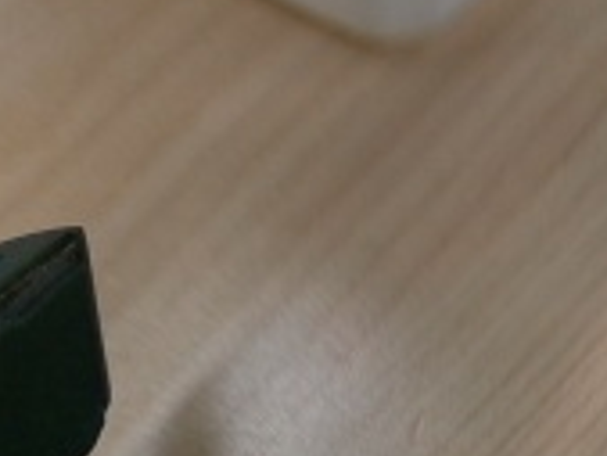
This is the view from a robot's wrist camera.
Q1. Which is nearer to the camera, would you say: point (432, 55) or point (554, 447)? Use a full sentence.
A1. Comparing point (432, 55) and point (554, 447), the smaller distance from the camera belongs to point (554, 447).

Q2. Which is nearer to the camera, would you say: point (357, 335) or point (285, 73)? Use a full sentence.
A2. Comparing point (357, 335) and point (285, 73), the smaller distance from the camera belongs to point (357, 335).

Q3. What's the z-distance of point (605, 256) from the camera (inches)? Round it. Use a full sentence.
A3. The camera sees point (605, 256) at a depth of 5 inches.

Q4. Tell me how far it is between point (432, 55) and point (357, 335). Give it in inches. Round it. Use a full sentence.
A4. The vector from point (432, 55) to point (357, 335) has a length of 2 inches.

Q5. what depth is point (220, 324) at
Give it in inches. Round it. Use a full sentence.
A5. The scene depth at point (220, 324) is 5 inches.

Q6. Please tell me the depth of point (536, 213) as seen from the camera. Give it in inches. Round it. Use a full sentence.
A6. From where the picture was taken, point (536, 213) is about 5 inches away.

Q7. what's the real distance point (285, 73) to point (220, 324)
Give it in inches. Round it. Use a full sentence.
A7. The 3D distance between point (285, 73) and point (220, 324) comes to 2 inches.

